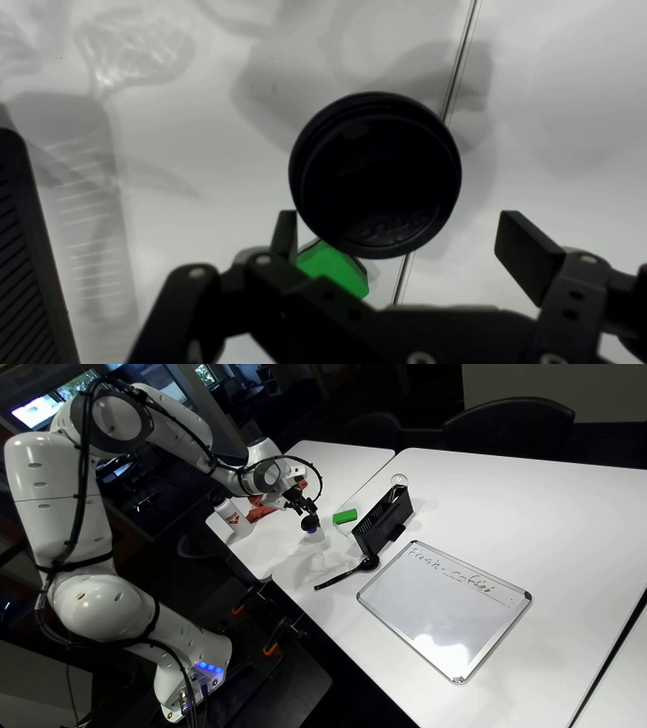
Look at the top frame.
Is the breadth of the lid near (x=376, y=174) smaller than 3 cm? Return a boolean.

false

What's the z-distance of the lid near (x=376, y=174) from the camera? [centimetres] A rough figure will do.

16 cm

